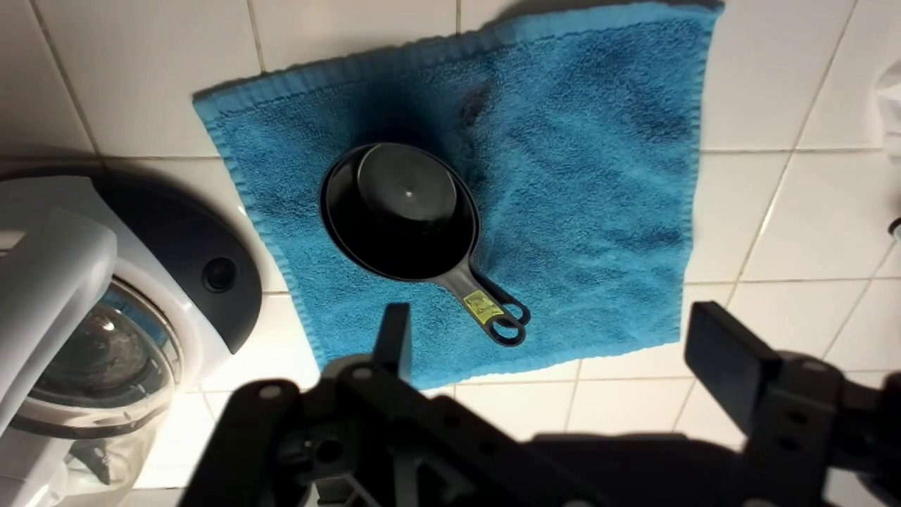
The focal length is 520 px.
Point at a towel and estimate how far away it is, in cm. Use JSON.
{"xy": [549, 99], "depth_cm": 30.5}
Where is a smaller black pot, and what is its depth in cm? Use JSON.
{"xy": [395, 199], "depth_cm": 33.7}
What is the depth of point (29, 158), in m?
0.321
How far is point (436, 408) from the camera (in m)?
0.095
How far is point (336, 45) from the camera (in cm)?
28.8
